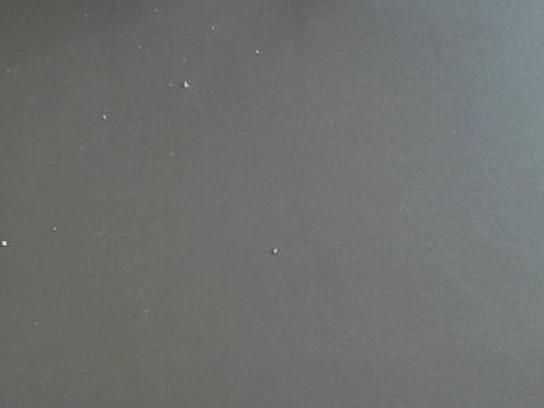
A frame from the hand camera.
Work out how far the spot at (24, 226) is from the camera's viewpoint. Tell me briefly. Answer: Roughly 252 mm.
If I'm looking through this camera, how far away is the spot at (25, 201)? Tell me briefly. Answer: Close to 253 mm.
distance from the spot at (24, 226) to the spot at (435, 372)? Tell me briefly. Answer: approx 198 mm
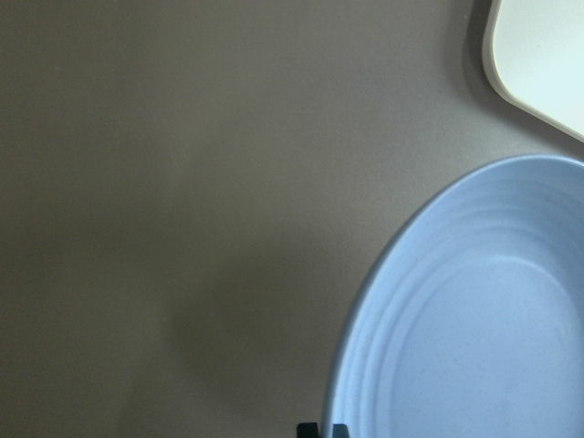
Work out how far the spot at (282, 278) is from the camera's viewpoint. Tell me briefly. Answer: Roughly 226 mm.
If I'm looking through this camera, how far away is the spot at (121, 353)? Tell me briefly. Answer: Close to 200 mm.
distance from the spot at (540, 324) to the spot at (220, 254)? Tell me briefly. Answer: approx 159 mm
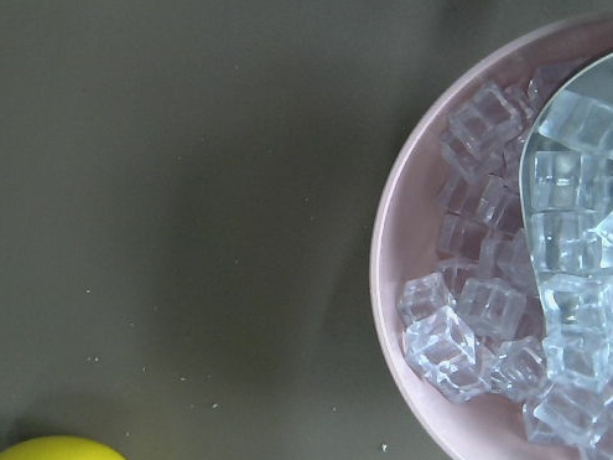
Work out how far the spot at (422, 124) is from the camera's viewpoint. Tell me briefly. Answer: Roughly 222 mm.
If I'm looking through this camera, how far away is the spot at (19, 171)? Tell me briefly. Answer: Close to 332 mm.
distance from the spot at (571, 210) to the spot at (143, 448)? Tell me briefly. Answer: approx 267 mm
